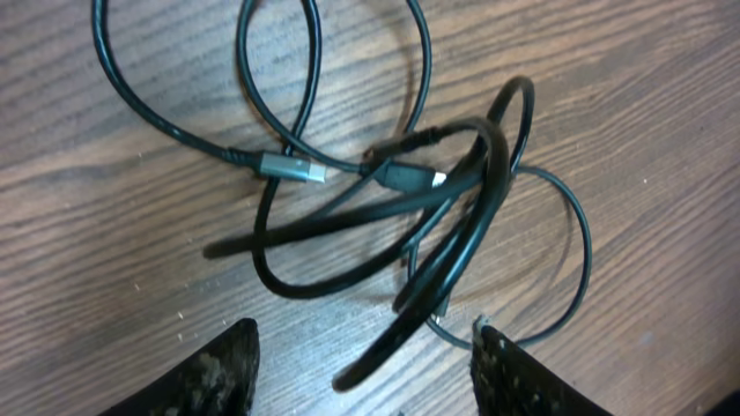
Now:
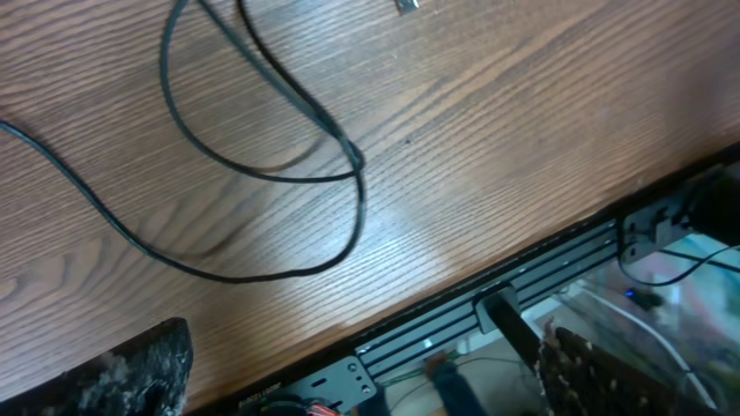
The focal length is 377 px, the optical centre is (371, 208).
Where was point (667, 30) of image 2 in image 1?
[705, 240]
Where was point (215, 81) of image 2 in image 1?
[110, 379]
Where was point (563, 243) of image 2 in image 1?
out of view
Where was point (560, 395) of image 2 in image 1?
on the gripper
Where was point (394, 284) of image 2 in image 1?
out of view
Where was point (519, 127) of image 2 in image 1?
hidden
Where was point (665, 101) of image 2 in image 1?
[714, 314]
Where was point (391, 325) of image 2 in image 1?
out of view
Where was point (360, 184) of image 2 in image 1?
out of view
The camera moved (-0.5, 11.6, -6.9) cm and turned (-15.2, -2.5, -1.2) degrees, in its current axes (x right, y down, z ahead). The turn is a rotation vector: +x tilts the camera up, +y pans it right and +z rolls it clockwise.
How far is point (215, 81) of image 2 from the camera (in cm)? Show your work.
Match in image 1: (110, 379)
Lens distortion: small
With the camera's turn undone = (110, 379) rotated by (15.2, 2.5, 1.2) degrees = (150, 262)
Disparity in y = 262 − 81 = 181 px
Pixels from centre = 262 − 208 = 54 px
Depth = (focal length × move down − pixels from centre × move ahead) ÷ disparity = (377 × 11.6 − 54 × (-6.9)) ÷ 181 = (4373.2 − (-372.6)) ÷ 181 = 4745.8 ÷ 181 = 26.2 cm
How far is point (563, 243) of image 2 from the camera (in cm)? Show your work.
Match in image 1: out of view, so can't triangulate
Depth by eye ≈ 38.7 cm
